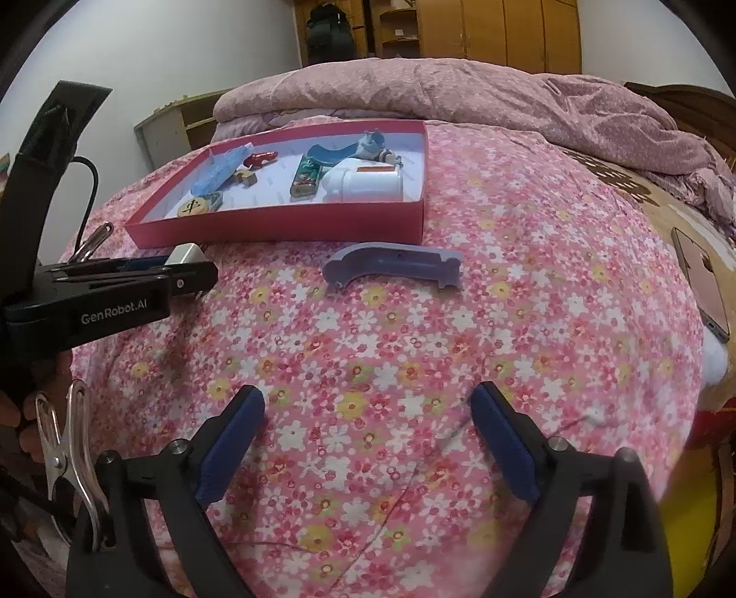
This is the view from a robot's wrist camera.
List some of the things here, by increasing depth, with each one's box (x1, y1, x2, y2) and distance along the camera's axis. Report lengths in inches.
blue plastic part: [195, 387, 265, 508]; 2.6 in
blue plastic part: [470, 385, 540, 505]; 2.7 in
pink floral blanket: [74, 121, 702, 598]; 3.9 in
purple plastic part: [322, 242, 464, 289]; 6.0 in
red cardboard box: [125, 119, 427, 248]; 7.3 in
blue plastic part: [306, 131, 385, 168]; 8.0 in
round wooden piece: [177, 197, 209, 217]; 8.3 in
blue plastic part: [190, 146, 252, 197]; 9.8 in
red toy car: [243, 152, 278, 170]; 10.5 in
wooden cabinet: [134, 89, 230, 170]; 40.3 in

